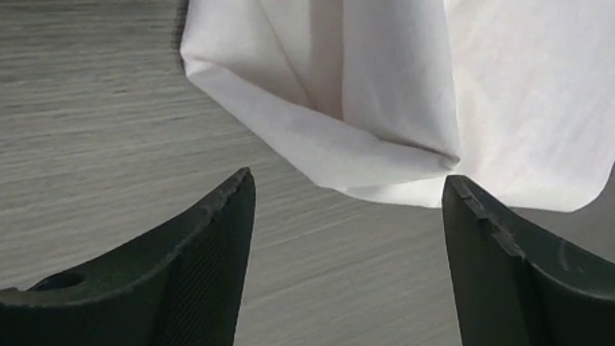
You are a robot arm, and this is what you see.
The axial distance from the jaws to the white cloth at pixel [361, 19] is 6cm.
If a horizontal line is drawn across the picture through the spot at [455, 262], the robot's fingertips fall above it.
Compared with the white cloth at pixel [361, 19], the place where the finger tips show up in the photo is lower.
